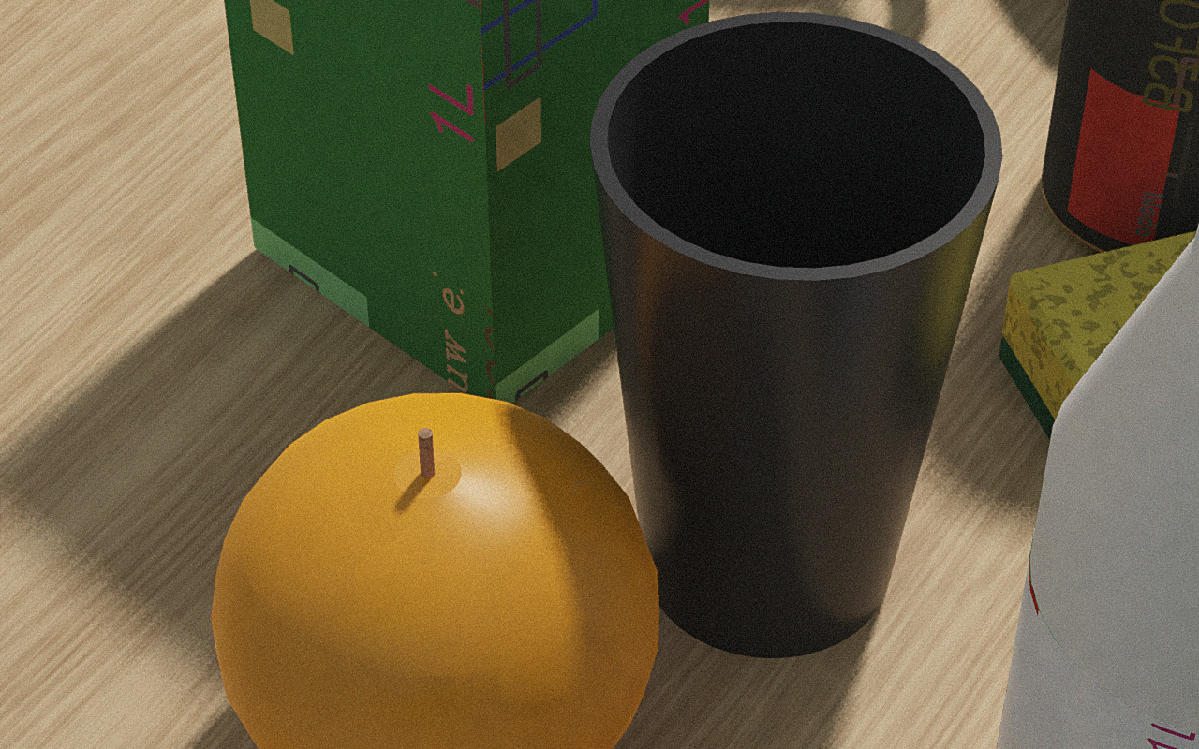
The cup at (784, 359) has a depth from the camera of 464 millimeters.
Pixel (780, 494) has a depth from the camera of 494 millimeters.
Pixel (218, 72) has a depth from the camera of 665 millimeters.
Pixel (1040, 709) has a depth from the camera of 405 millimeters.
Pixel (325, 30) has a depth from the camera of 547 millimeters.
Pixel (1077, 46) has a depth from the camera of 588 millimeters.
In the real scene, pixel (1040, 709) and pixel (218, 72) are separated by 329 millimeters, point to point.
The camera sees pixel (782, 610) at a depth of 523 millimeters.
